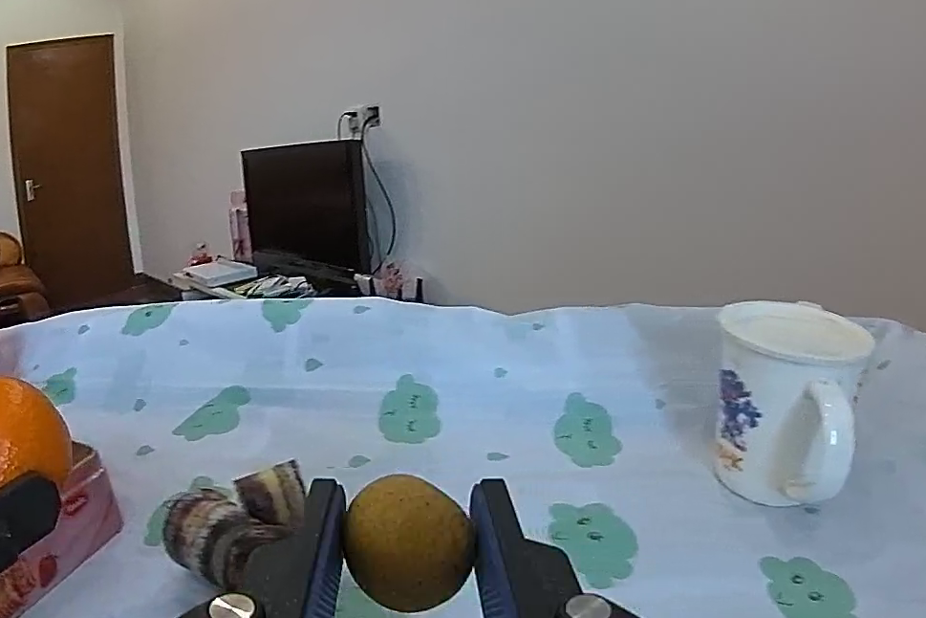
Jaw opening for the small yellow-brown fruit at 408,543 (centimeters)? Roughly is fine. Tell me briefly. Maybe 3 centimeters.
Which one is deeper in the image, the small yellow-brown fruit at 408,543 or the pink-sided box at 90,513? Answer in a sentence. The pink-sided box is the farther one.
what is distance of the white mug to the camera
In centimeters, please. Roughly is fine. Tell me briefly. Depth: 25 centimeters.
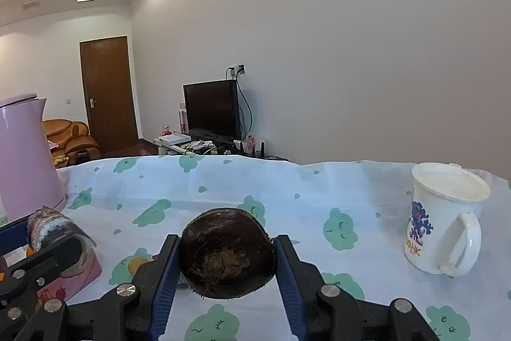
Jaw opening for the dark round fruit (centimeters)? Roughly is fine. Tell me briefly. Maybe 4 centimeters.
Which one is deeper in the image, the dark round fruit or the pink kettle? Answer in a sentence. The pink kettle is the farther one.
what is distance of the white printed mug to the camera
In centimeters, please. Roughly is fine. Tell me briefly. Depth: 18 centimeters.
